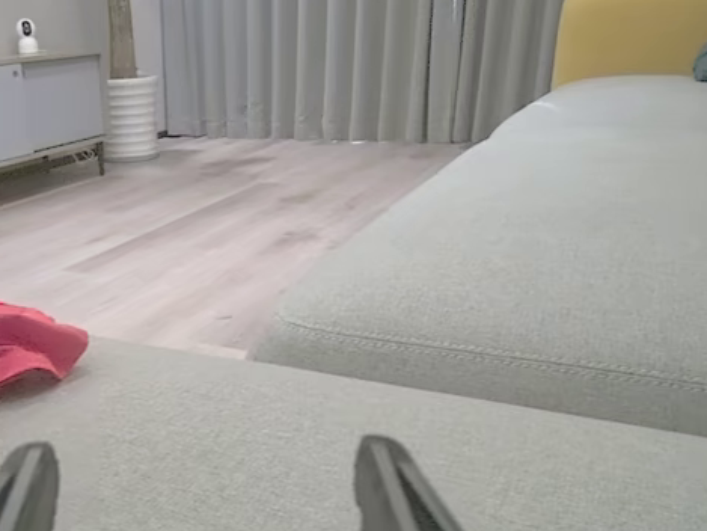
Estimate the real-world distance between the spot at pixel (x=122, y=382) and the spot at pixel (x=207, y=331). Use a full sentence.
The distance of the spot at pixel (x=122, y=382) from the spot at pixel (x=207, y=331) is about 110 cm.

Tell me the distance between the camera and the spot at pixel (x=654, y=56). Use a full sentence.
In this image, the depth of the spot at pixel (x=654, y=56) is roughly 268 cm.

What's the distance from my viewpoint to the spot at pixel (x=223, y=15)? Use a full sentence.
The spot at pixel (x=223, y=15) is at a depth of 411 cm.

